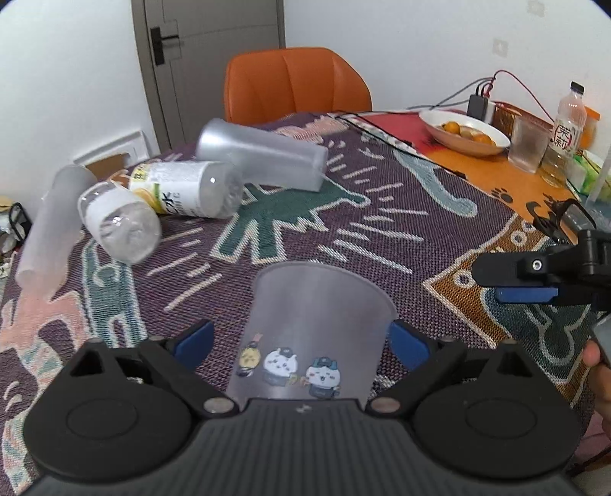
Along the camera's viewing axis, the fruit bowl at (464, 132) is 45.8 cm out.
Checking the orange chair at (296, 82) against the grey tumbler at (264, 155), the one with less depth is the grey tumbler.
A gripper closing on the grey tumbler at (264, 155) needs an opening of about 6.5 cm.
